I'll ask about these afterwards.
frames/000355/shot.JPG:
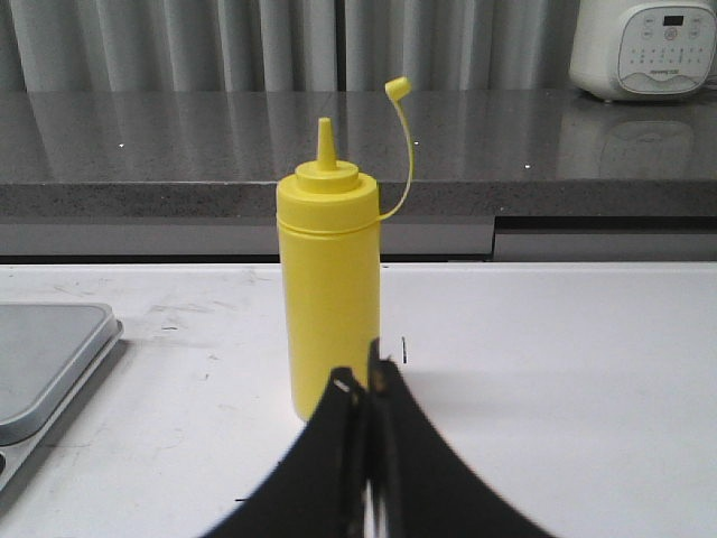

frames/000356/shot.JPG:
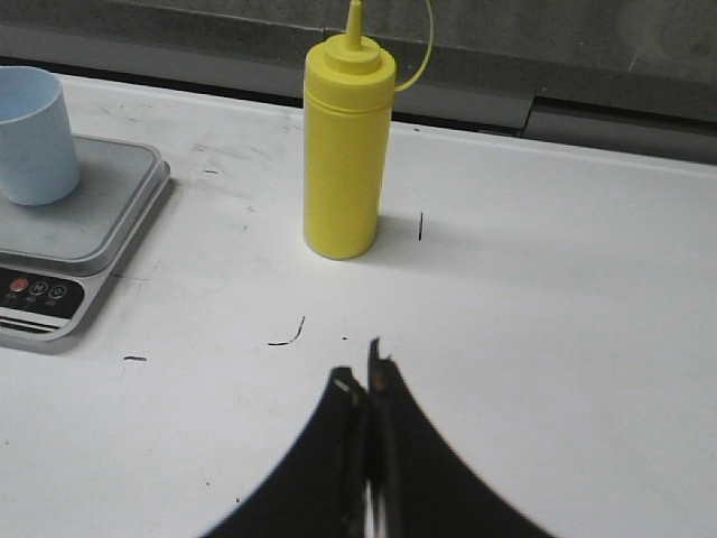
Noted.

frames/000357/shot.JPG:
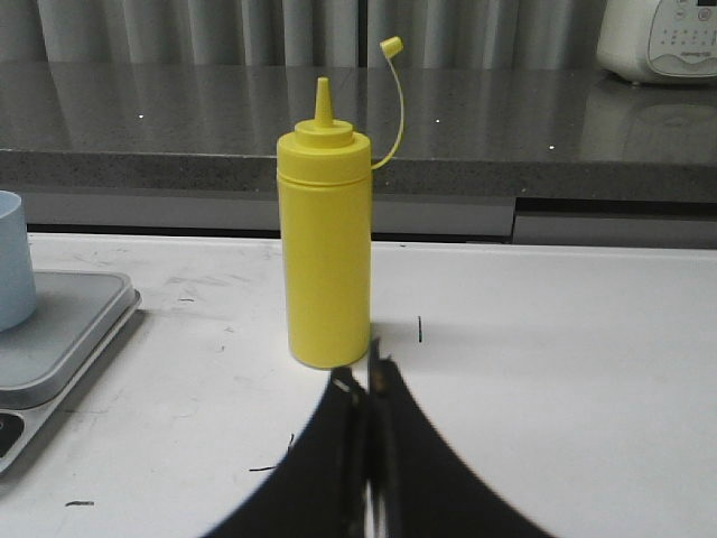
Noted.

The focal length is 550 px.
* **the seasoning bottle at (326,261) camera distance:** 360 millimetres
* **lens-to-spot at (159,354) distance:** 421 millimetres
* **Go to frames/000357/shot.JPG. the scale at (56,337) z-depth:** 382 millimetres
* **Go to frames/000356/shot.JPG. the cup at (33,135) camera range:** 389 millimetres
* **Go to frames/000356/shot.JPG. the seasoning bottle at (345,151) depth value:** 379 millimetres
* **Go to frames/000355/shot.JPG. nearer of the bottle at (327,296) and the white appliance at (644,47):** the bottle
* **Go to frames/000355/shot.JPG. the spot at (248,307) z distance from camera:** 516 millimetres
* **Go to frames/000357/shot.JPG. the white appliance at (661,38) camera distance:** 826 millimetres
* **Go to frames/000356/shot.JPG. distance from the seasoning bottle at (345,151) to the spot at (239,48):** 262 millimetres
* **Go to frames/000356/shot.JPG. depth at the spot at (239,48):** 569 millimetres
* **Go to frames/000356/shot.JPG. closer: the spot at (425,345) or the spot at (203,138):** the spot at (425,345)
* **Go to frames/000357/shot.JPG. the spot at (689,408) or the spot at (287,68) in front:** the spot at (689,408)
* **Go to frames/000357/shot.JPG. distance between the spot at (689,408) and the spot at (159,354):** 373 millimetres
